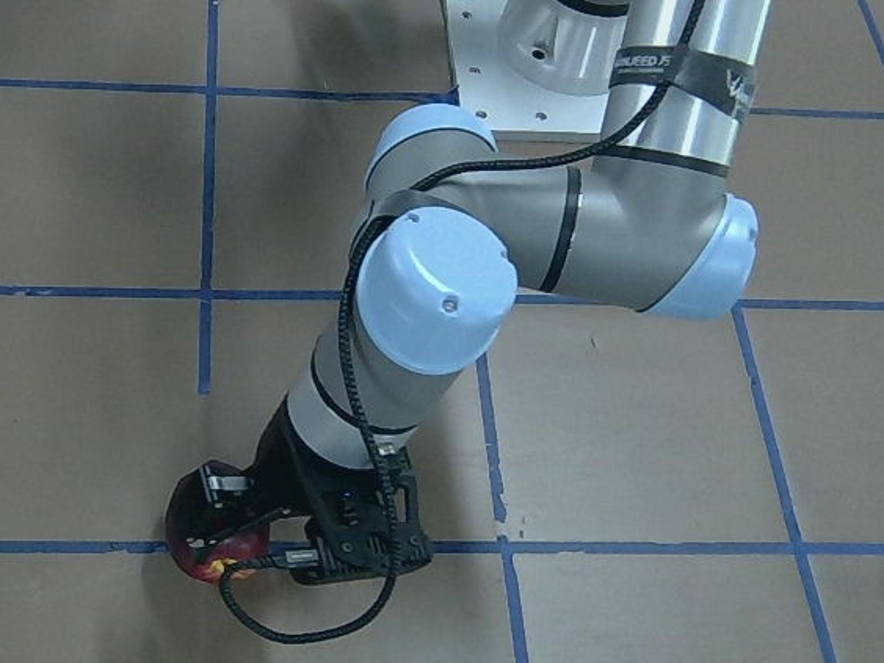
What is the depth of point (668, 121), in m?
0.607
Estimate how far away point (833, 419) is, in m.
0.937
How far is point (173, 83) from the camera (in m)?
1.096
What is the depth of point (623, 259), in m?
0.614
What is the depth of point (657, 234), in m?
0.607
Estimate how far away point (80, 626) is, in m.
0.818
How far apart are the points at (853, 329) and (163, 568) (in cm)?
65.2
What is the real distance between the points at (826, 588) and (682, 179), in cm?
43.0
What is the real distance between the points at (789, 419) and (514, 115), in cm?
38.9
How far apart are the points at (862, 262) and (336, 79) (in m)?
0.535
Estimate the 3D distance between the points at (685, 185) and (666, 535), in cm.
36.7
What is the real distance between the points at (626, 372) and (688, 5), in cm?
41.8
